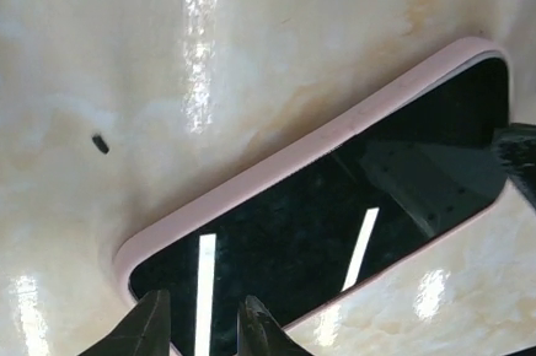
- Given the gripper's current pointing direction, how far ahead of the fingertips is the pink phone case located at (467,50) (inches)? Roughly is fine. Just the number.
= 3
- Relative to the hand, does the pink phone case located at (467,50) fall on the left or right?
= right
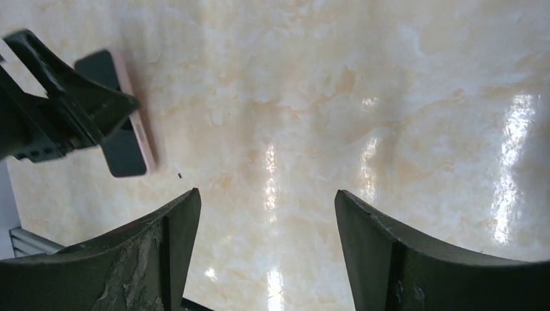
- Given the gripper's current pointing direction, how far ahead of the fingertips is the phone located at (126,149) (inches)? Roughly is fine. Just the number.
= 6
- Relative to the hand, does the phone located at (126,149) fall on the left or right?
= left
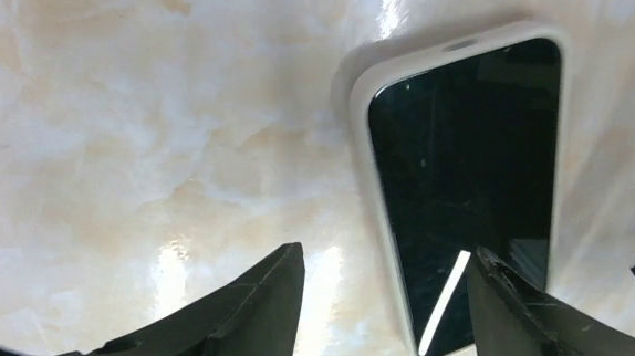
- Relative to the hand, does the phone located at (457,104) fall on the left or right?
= right
